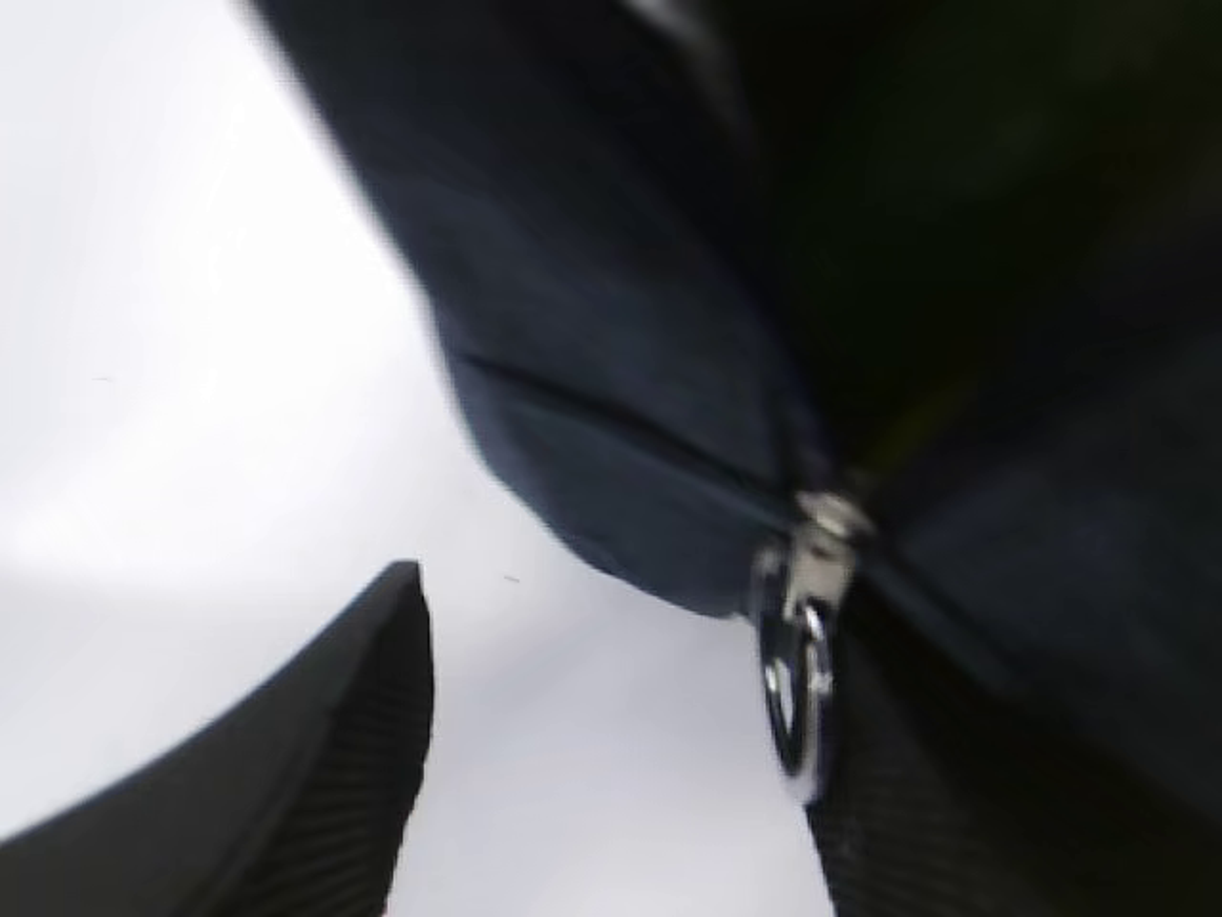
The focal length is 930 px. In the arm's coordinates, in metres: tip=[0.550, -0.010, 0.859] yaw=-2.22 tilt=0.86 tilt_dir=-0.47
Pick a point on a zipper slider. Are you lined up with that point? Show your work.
Zipper slider: at (804, 577)
Spot straight below the gripper: (683, 705)
Offset right in the image ≈ 0.025 m
Offset up in the image ≈ 0.003 m
Image right, in the arm's axes = (cos(yaw), sin(yaw)) = (cos(-2.22), sin(-2.22)) = (-0.605, -0.797)
Image up, in the arm's axes = (-sin(yaw), cos(yaw)) = (0.797, -0.605)
Move = offset right × image right + offset up × image up = 0.025 × (-0.605, -0.797) + 0.003 × (0.797, -0.605) = (-0.013, -0.022) m
New position = tip + move = (0.550, -0.010) + (-0.013, -0.022) = (0.537, -0.032) m
Length of the move = √((-0.013)² + (-0.022)²) = 0.026 m
Lined up (within 0.02 m)? 0.026 ≥ 0.02, so no
